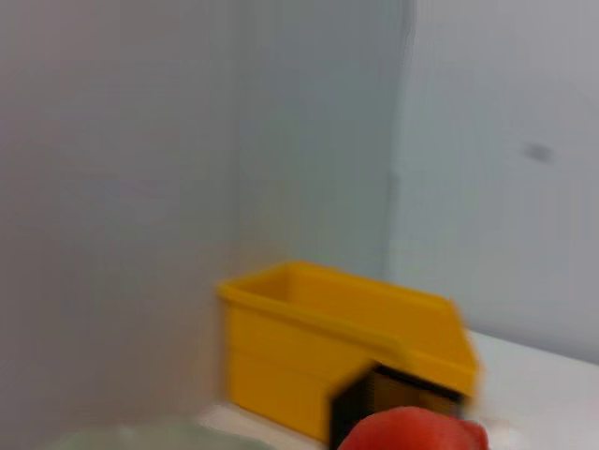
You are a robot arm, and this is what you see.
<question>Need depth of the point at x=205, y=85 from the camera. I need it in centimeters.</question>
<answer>47.5 cm.</answer>
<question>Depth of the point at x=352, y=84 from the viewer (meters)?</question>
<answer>0.711 m.</answer>
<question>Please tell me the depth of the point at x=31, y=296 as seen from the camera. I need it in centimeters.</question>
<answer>36.5 cm.</answer>
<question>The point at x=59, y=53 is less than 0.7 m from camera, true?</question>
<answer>Yes.</answer>
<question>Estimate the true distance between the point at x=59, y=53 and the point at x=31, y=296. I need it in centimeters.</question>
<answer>15.3 cm.</answer>
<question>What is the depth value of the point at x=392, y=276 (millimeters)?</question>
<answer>915 mm.</answer>
